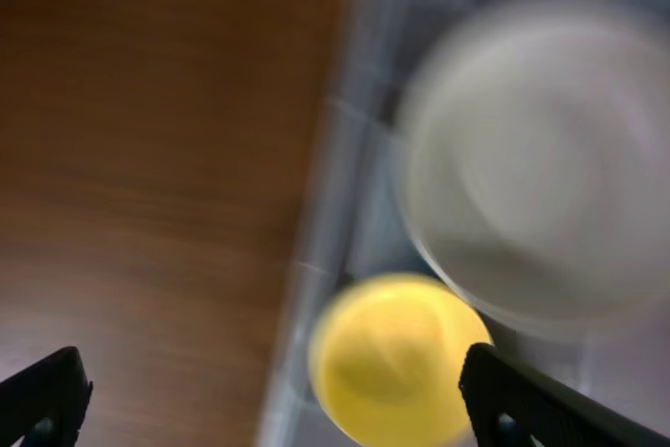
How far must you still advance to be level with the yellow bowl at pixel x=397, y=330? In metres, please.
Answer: 0.178 metres
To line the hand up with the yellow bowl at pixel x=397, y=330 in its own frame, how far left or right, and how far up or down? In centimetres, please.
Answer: 9.3 centimetres right, 14.2 centimetres down
